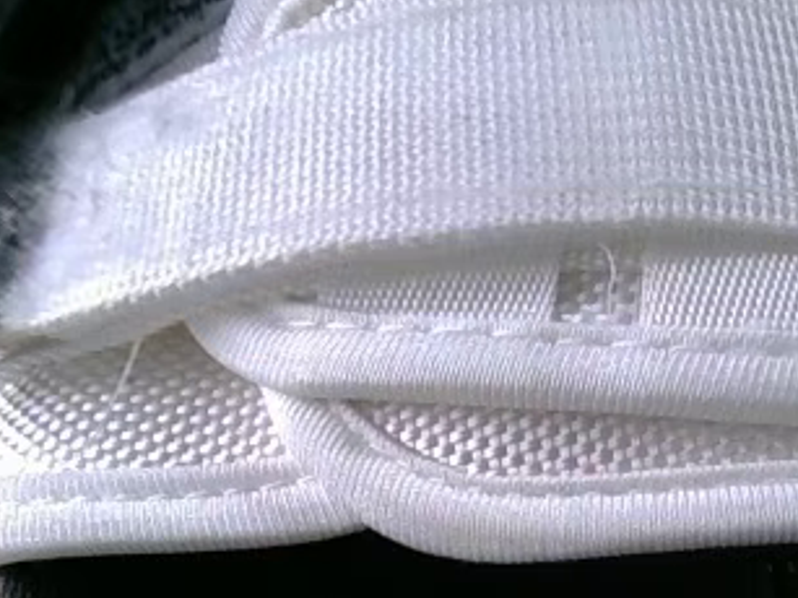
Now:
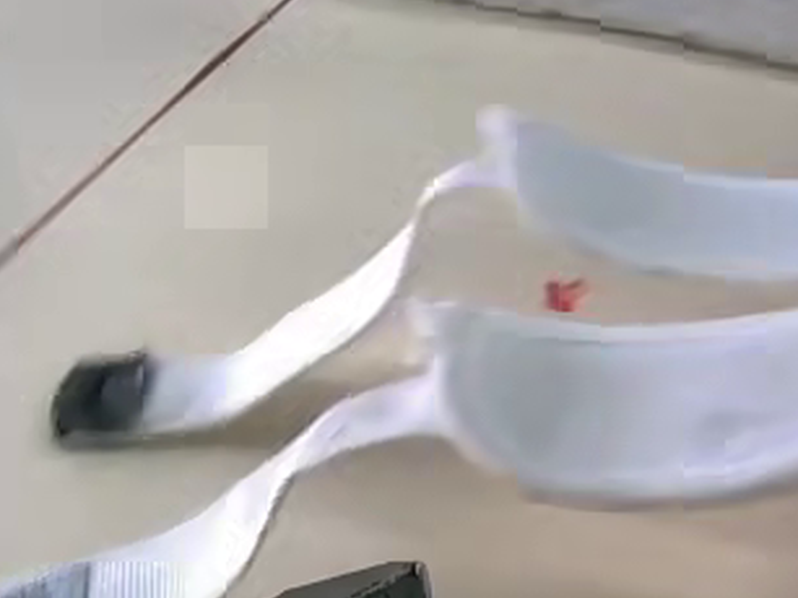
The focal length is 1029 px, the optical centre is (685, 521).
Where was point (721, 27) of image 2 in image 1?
out of view
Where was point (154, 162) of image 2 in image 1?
out of view
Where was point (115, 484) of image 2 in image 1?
out of view
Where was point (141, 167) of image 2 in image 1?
out of view
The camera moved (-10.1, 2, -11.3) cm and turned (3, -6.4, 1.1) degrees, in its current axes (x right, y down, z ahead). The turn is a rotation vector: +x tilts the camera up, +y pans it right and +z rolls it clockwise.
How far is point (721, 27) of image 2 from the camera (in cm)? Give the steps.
In image 1: out of view, so can't triangulate
Depth ≈ 34.6 cm
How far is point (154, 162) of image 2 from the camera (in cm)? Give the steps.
In image 1: out of view, so can't triangulate
Depth ≈ 26.1 cm
